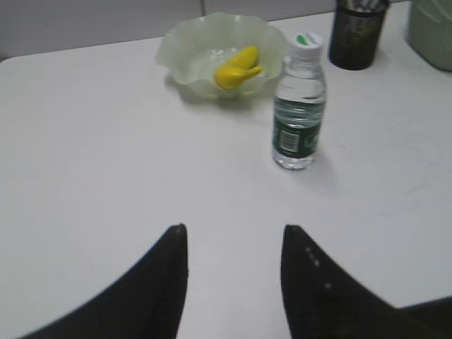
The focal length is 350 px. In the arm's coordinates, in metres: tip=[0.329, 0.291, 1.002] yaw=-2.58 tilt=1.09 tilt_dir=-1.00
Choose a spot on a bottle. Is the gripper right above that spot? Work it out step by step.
Bottle: pixel (298, 114)
Spot straight below the gripper: below the image
Offset right in the image ≈ 0.072 m
Offset up in the image ≈ 0.238 m
Image right, in the arm's axes = (cos(yaw), sin(yaw)) = (cos(-2.58), sin(-2.58)) = (-0.846, -0.533)
Image up, in the arm's axes = (-sin(yaw), cos(yaw)) = (0.533, -0.846)
Move = offset right · image right + offset up · image up = 0.072 · (-0.846, -0.533) + 0.238 · (0.533, -0.846) = (0.066, -0.240) m
Goal = tip + move = (0.329, 0.291) + (0.066, -0.240) = (0.395, 0.051) m
Length of the move = √(0.066² + (-0.240)²) = 0.249 m
Lined up (within 0.02 m)? 0.249 ≥ 0.02, so no
